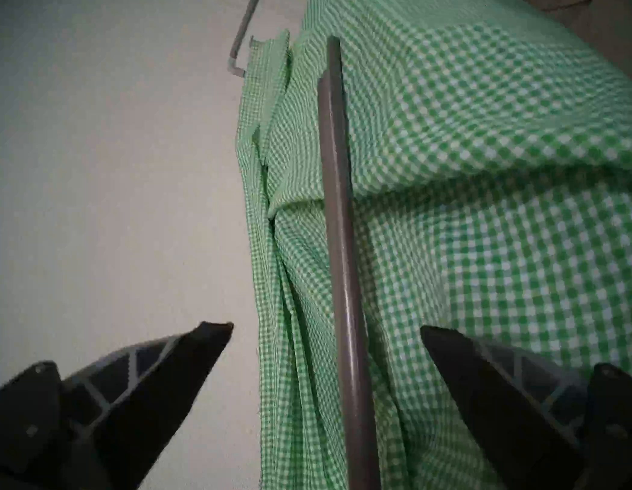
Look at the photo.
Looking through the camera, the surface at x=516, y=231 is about 11.2 cm away.
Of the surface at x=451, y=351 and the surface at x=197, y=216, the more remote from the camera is the surface at x=197, y=216.
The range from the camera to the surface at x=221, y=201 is 43.4 cm.
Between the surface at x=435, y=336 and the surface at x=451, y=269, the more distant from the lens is the surface at x=451, y=269.
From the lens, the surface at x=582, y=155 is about 7.5 cm away.
